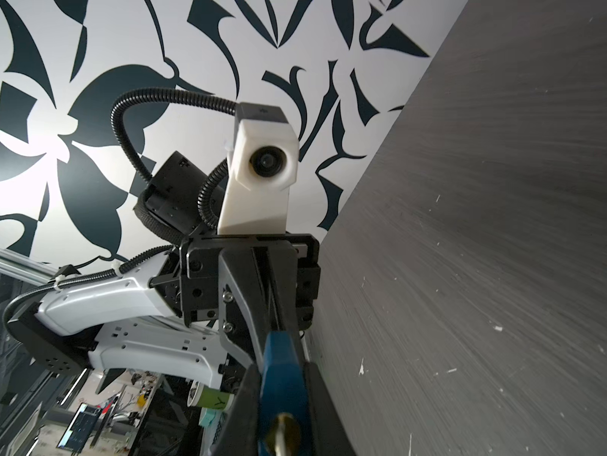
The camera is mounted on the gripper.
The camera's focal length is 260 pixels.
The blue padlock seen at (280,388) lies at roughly 0.073 meters from the camera.
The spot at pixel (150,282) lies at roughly 0.275 meters from the camera.
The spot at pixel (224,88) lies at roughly 0.546 meters from the camera.
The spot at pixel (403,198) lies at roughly 0.435 meters from the camera.
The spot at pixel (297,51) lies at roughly 0.551 meters from the camera.
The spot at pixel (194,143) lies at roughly 0.569 meters from the camera.
